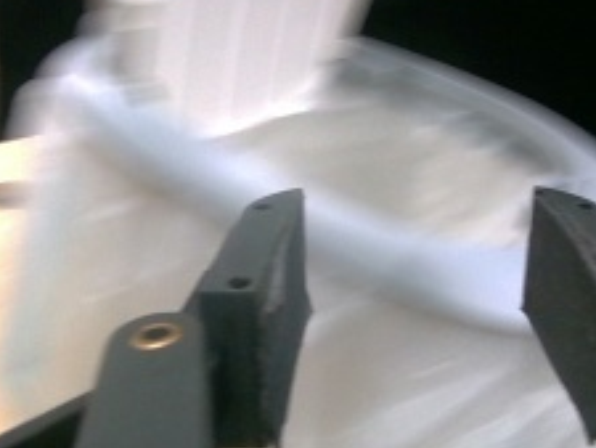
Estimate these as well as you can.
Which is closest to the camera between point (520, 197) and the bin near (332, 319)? The bin near (332, 319).
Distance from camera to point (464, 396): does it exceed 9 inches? No.
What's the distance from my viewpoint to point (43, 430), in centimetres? 6.8 centimetres.
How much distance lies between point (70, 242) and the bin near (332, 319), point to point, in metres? 0.086 metres.
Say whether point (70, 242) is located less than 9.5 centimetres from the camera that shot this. No.
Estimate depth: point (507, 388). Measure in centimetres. 14.3 centimetres.
